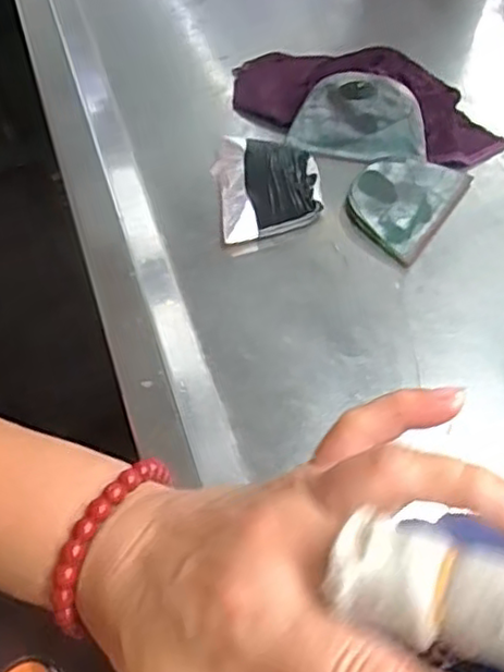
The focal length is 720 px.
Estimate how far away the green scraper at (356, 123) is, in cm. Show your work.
Edges: (287, 133), (426, 149)
Physical span: about 8.9 cm
Apparent span = sqrt((426 - 287)^2 + (149 - 133)^2) = 140 px
Depth = focal length * physical span / apparent span = 720 * 8.9 / 140 = 45.8 cm
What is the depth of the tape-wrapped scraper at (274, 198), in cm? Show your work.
Edges: (213, 176), (320, 177)
Physical span: about 6.5 cm
Apparent span = sqrt((320 - 213)^2 + (177 - 176)^2) = 107 px
Depth = focal length * physical span / apparent span = 720 * 6.5 / 107 = 43.7 cm
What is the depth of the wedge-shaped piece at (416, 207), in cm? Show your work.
Edges: (464, 171), (396, 261)
Physical span: about 6.9 cm
Apparent span = sqrt((464 - 396)^2 + (261 - 171)^2) = 113 px
Depth = focal length * physical span / apparent span = 720 * 6.9 / 113 = 44.0 cm
